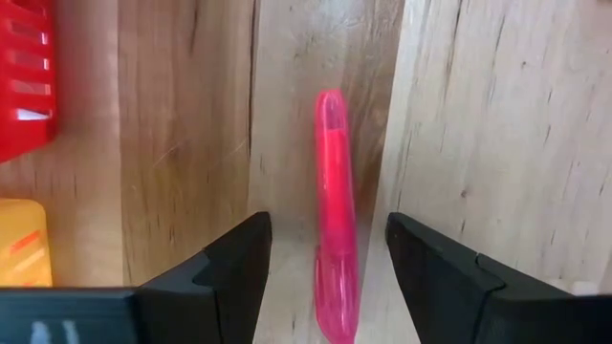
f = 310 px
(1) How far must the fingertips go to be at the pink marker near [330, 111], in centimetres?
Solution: That's about 4.7 cm.
